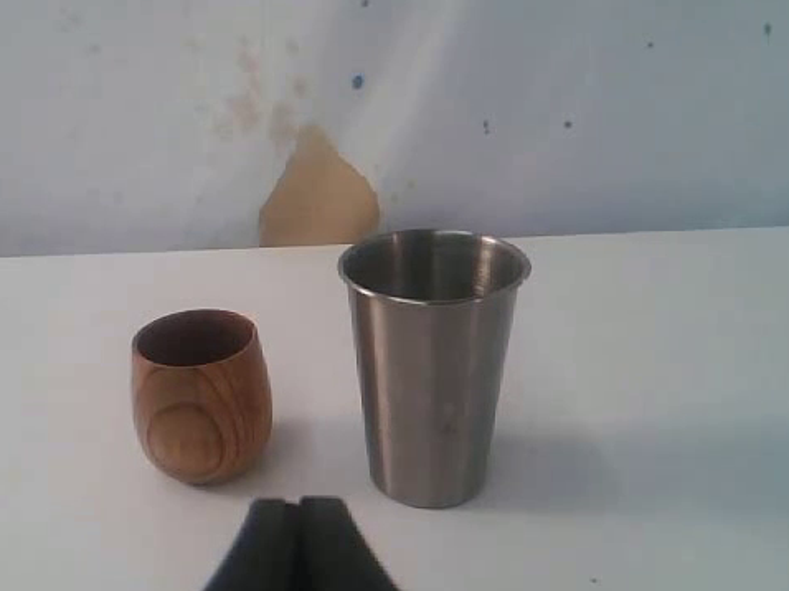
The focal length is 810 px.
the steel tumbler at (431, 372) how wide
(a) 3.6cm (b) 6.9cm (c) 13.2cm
(b) 6.9cm
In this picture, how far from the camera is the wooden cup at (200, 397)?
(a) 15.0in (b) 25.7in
(a) 15.0in
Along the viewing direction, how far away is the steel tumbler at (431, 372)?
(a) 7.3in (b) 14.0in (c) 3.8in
(b) 14.0in
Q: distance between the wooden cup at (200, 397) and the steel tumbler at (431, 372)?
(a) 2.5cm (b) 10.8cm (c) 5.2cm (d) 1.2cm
(b) 10.8cm
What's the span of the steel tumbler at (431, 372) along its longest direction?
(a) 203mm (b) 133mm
(b) 133mm
